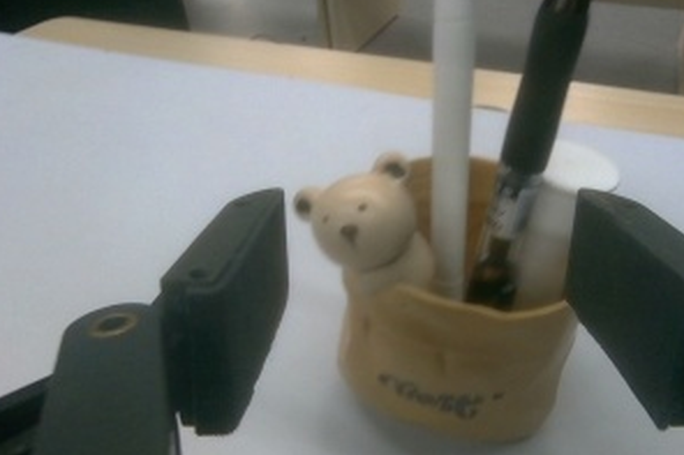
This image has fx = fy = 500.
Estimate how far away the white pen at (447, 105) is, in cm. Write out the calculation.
Real size ~ 1.1 cm
Endpoints: (432, 105), (469, 106)
Apparent size = sqrt((469 - 432)**2 + (106 - 105)**2) = 37 px
Distance from the camera = focal length * real size / apparent size = 500 * 1.1 / 37 = 14.9 cm
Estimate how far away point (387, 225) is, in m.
0.126
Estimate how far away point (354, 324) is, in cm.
16.0
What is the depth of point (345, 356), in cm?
17.6
